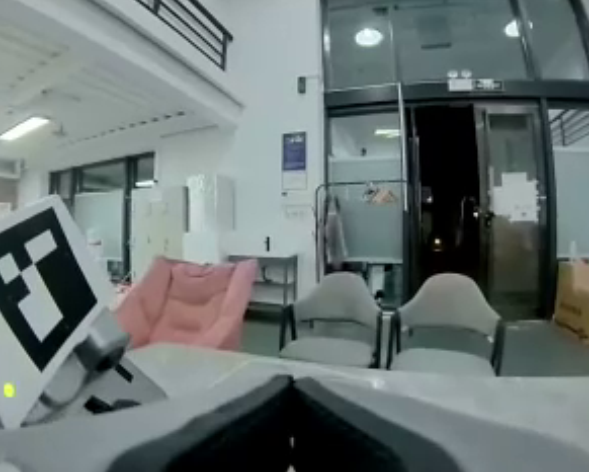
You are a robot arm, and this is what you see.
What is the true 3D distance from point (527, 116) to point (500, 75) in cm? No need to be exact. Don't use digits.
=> sixty-one centimetres
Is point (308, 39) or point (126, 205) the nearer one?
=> point (308, 39)
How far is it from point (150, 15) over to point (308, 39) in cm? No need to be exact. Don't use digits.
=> two hundred six centimetres
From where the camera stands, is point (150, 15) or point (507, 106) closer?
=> point (150, 15)
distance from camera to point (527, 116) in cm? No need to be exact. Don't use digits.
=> three hundred two centimetres
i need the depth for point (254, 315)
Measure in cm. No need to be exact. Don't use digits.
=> three hundred seventy-four centimetres
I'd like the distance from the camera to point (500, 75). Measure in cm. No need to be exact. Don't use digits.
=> three hundred twelve centimetres
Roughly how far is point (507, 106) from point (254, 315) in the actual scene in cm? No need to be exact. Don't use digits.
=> four hundred three centimetres
